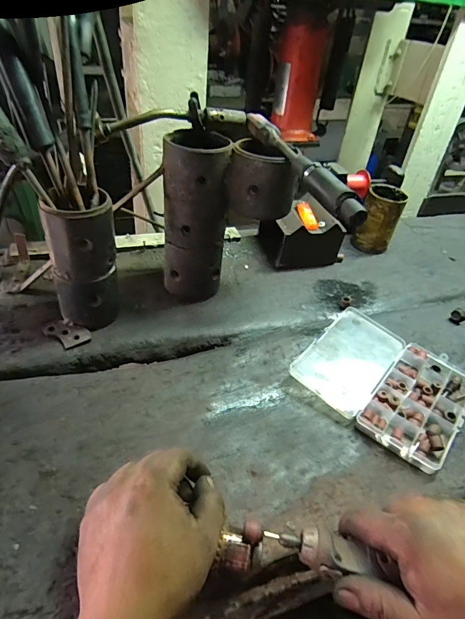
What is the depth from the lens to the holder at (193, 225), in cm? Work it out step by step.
Edges: (197, 130), (197, 301)
True size across the line of sight ≈ 25.0 cm
Size in the image = 301 − 130 = 171 px
Focal length ≈ 380 px
Depth = focal length × true size / size in the image = 380 × 25.0 / 171 = 55.6 cm
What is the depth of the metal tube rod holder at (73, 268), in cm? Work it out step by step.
Edges: (76, 211), (101, 328)
True size across the line of sight ≈ 15.5 cm
Size in the image = √((101 − 76)² + (328 − 211)²) = 120 px
Depth = focal length × true size / size in the image = 380 × 15.5 / 120 = 49.1 cm
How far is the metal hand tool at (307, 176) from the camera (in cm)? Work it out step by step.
Edges: (249, 114), (362, 223)
True size across the line of sight ≈ 18.3 cm
Size in the image = √((362 − 249)² + (223 − 114)²) = 157 px
Depth = focal length × true size / size in the image = 380 × 18.3 / 157 = 44.3 cm
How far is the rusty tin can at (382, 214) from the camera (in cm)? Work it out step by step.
Edges: (392, 185), (365, 253)
True size across the line of sight ≈ 14.6 cm
Size in the image = √((392 − 365)² + (253 − 185)²) = 73 px
Depth = focal length × true size / size in the image = 380 × 14.6 / 73 = 76.0 cm
